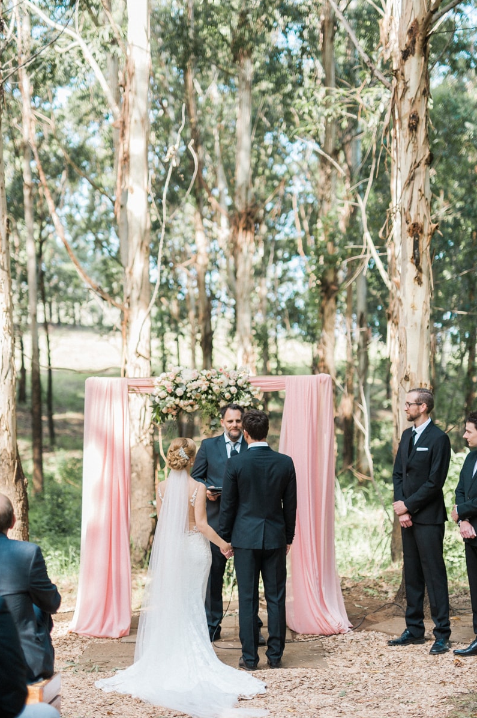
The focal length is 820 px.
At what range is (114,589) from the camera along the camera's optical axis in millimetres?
7472

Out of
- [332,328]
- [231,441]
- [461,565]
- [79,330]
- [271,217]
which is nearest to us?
[231,441]

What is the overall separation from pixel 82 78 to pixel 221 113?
5761mm

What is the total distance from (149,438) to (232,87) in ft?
41.9

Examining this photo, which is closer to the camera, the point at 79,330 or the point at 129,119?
the point at 129,119

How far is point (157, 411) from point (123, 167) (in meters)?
4.19

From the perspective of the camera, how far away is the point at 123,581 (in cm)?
750

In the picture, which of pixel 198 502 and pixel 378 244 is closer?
pixel 198 502

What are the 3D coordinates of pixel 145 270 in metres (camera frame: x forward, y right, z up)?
(10.42, -1.19, 1.13)

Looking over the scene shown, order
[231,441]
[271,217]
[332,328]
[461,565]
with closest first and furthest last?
[231,441] → [461,565] → [332,328] → [271,217]

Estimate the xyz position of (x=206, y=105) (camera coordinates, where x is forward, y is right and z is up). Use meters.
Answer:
(21.92, -0.87, 6.79)

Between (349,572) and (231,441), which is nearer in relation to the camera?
(231,441)

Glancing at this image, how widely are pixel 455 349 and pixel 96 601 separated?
21384mm

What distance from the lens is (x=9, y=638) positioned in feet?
8.32

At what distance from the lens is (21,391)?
29123 millimetres

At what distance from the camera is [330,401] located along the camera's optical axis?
7.79m

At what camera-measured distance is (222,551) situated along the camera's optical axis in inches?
248

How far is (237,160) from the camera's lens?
15185 millimetres

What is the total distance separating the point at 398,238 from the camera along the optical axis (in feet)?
29.5

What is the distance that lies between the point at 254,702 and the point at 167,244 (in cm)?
2090

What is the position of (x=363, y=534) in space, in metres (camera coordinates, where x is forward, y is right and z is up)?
(11.22, 1.70, -2.39)

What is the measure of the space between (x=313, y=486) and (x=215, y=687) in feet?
8.06

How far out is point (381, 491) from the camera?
13.6 metres
